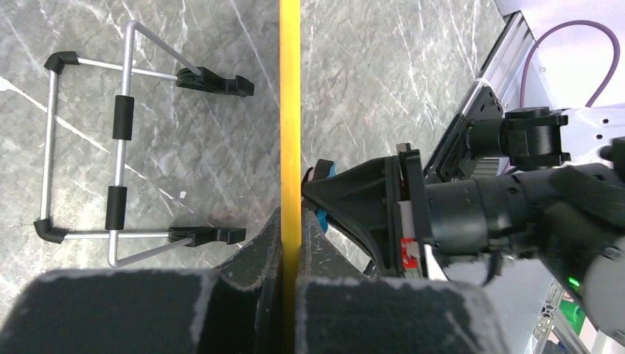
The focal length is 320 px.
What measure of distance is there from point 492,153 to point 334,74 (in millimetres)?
291

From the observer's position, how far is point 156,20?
0.299 metres

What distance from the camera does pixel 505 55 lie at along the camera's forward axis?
1.947 ft

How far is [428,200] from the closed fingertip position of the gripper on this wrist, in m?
0.104

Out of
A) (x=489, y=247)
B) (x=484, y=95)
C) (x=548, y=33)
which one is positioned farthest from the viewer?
(x=548, y=33)

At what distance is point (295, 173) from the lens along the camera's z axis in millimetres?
98

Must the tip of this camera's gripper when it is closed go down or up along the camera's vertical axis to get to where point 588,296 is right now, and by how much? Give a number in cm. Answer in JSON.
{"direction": "down", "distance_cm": 3.0}

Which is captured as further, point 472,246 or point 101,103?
point 101,103

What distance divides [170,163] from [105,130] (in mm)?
61

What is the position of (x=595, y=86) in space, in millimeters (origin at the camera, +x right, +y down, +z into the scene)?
(568, -184, 629)

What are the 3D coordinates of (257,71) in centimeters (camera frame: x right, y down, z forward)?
(-6.0, -11.8, 35.2)

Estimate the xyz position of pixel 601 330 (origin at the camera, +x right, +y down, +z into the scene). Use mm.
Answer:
(118, 61, 128)

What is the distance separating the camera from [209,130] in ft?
1.077

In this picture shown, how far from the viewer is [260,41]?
1.154 feet

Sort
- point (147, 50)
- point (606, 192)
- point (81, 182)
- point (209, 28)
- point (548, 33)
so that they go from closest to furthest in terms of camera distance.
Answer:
point (606, 192) → point (81, 182) → point (147, 50) → point (209, 28) → point (548, 33)

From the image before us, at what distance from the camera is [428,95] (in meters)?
0.492

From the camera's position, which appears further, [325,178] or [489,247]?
[325,178]

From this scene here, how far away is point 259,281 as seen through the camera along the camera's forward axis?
6.9 cm

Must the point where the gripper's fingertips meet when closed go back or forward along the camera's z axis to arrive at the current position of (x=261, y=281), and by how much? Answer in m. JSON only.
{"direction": "back", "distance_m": 0.081}

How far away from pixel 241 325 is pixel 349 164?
1.246ft

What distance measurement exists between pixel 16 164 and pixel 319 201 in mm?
246

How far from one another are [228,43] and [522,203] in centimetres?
30.3

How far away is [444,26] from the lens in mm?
505

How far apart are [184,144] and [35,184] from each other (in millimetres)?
123

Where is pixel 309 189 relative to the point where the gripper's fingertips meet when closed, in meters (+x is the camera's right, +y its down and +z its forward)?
(0.004, -0.009, 0.127)

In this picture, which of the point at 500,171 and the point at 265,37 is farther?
the point at 500,171

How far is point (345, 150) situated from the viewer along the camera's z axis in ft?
1.367
